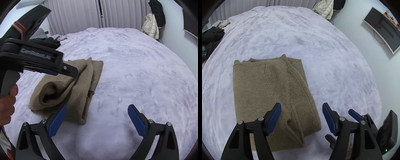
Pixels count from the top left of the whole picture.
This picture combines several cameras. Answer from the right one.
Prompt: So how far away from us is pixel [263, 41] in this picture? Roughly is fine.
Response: 29 centimetres

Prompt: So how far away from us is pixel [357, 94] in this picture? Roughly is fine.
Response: 28 centimetres

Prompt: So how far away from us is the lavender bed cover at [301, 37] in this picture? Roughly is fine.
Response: 33 centimetres

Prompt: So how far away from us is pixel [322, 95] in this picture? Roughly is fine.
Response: 24 centimetres

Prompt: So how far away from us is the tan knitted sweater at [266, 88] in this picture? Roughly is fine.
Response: 18 centimetres

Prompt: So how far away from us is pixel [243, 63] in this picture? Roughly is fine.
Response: 19 centimetres

